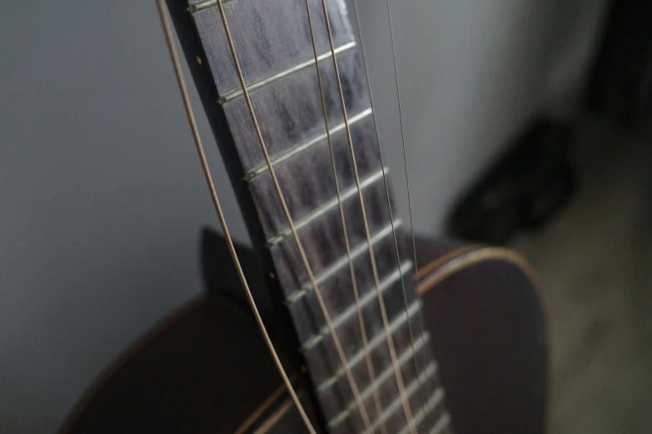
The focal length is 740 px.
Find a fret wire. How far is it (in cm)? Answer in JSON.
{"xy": [286, 72], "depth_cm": 27.2}
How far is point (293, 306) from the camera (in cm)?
29.8
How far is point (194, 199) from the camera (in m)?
0.397
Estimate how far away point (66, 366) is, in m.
0.379
